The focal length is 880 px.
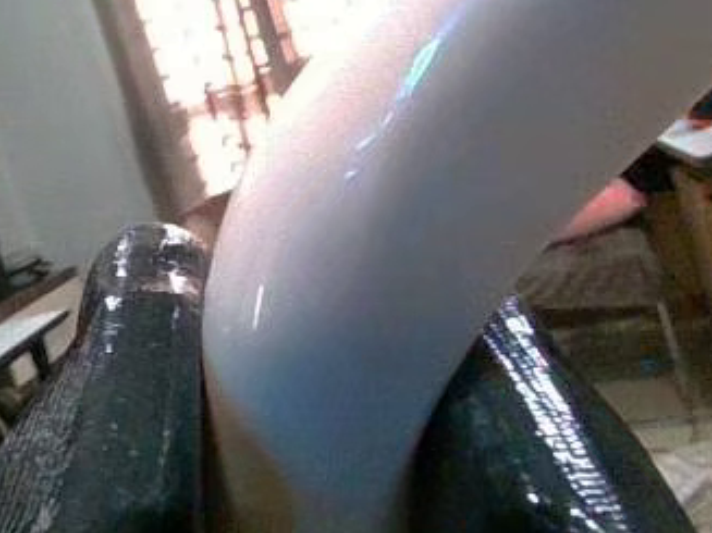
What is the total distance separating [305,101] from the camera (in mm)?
69

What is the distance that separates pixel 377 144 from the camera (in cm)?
6.3

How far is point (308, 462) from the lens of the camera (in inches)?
2.68

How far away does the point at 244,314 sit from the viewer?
6.9 centimetres

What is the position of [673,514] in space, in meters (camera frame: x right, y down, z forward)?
(0.023, 0.018, 0.070)

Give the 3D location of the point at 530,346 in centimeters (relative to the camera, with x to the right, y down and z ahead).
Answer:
(1.4, 0.6, 7.6)

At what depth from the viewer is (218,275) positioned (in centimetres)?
7.6

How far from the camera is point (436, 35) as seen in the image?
0.062m

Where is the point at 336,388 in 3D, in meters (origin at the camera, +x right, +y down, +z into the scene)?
(-0.002, 0.009, 0.065)

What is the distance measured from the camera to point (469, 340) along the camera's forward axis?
0.219 ft

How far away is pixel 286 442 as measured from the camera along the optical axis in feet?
0.225

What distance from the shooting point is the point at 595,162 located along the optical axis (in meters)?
0.067
